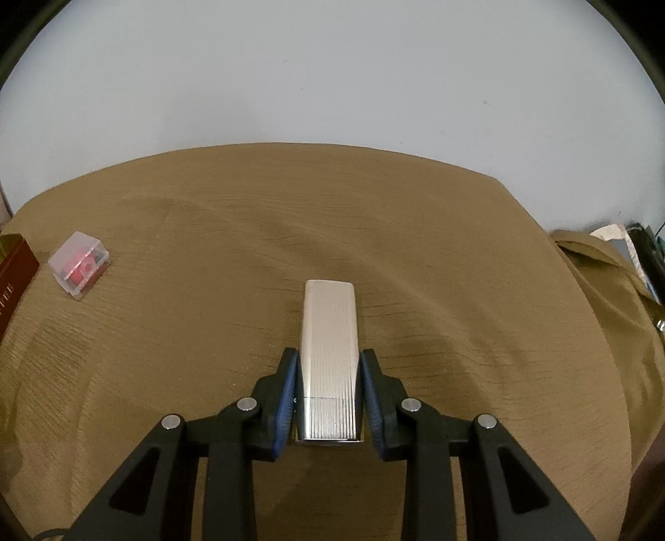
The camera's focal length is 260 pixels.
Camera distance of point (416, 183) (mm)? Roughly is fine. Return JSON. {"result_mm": 273}
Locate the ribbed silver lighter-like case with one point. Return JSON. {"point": [329, 341]}
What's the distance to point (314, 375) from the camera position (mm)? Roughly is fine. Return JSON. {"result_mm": 103}
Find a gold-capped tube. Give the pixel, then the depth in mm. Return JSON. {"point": null, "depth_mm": null}
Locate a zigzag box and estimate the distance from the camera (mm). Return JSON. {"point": null, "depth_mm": null}
